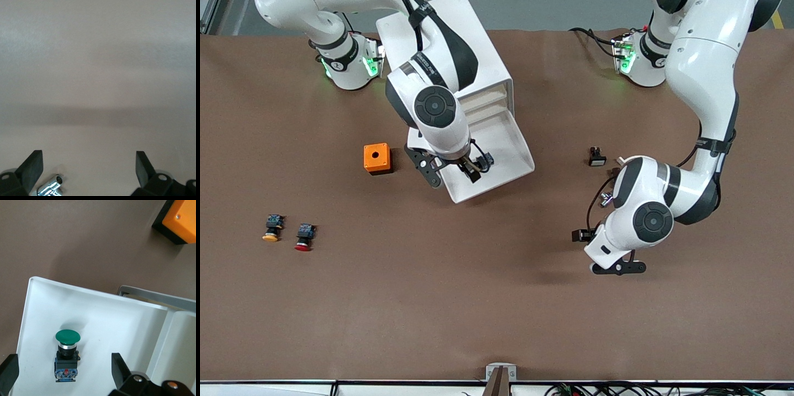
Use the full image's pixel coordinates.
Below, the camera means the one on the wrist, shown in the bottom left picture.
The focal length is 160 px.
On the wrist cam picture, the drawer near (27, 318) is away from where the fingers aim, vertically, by 2 cm up.
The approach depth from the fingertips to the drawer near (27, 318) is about 9 cm.
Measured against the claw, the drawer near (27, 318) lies left.
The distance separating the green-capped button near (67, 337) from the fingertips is 7 cm.
